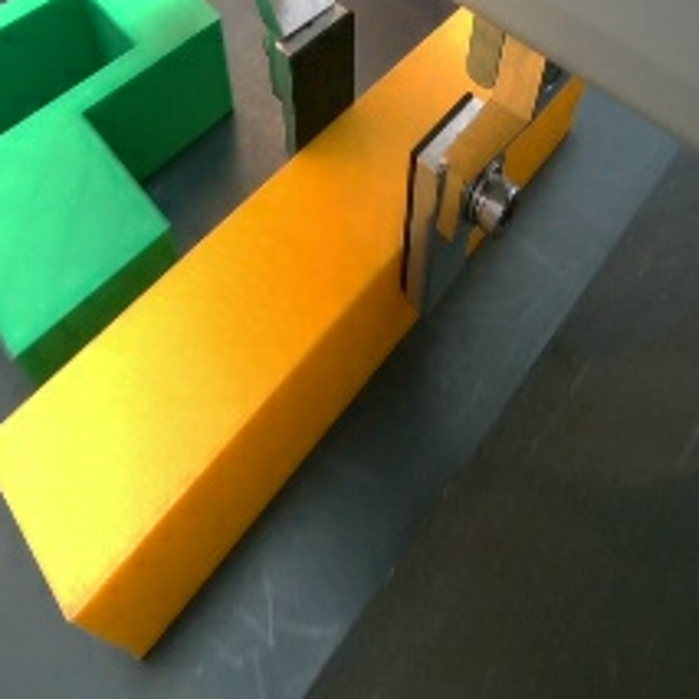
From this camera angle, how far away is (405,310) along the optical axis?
5.56 inches

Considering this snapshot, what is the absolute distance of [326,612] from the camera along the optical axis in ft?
0.418

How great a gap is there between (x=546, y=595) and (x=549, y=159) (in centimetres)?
13.7

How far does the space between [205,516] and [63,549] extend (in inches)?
1.05

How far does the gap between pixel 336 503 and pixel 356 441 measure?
15 mm

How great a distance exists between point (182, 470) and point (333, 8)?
96mm

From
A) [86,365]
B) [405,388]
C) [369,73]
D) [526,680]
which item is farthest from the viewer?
[369,73]

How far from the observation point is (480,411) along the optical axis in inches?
5.90

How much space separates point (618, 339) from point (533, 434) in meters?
0.030

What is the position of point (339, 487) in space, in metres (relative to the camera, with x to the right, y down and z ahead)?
(-0.003, 0.028, 0.140)

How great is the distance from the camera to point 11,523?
0.443 ft

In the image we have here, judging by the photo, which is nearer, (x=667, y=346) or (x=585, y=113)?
(x=667, y=346)

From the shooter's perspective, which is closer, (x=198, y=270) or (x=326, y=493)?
(x=198, y=270)

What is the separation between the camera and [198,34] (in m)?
0.173

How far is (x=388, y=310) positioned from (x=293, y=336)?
0.031m

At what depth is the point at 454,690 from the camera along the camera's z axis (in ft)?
0.304

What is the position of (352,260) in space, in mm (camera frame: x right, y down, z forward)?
(1, -16, 120)

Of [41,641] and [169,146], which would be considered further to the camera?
[169,146]

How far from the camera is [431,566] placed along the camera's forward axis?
0.116 m

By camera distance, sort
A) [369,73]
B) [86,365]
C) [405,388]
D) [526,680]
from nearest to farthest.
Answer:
[526,680], [86,365], [405,388], [369,73]

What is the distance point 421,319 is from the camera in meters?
0.162

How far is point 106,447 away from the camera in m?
0.101

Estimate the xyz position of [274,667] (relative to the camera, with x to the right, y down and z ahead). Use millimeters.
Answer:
(-18, 57, 122)
